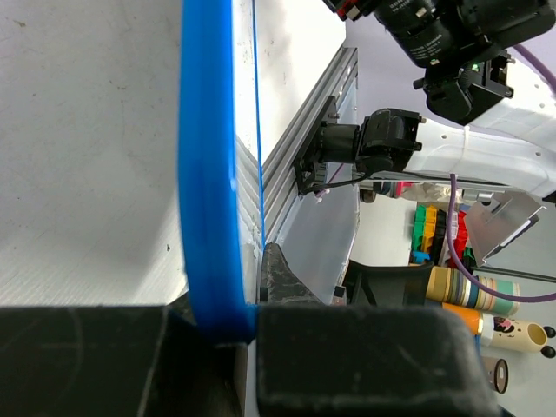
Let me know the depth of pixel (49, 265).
17.4 centimeters
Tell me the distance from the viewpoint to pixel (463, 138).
46.5 centimeters
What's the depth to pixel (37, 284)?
16.9 centimeters
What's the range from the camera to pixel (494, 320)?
218.1 centimeters
